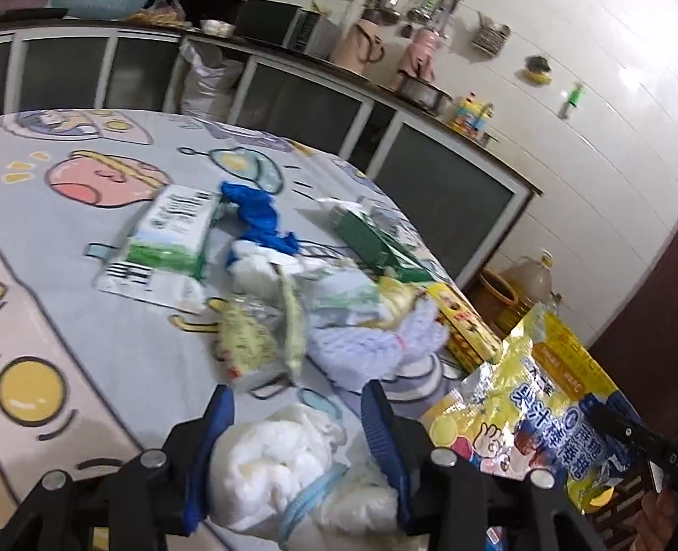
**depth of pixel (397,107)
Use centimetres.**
Around 127.3 cm

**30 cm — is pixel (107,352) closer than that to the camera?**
Yes

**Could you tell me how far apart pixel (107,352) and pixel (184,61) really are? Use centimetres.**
Around 178.9 cm

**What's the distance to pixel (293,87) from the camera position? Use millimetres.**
Around 1376 mm

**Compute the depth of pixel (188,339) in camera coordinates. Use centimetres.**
Around 21.7 cm

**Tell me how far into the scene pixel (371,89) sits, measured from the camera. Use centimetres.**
Around 127.6 cm

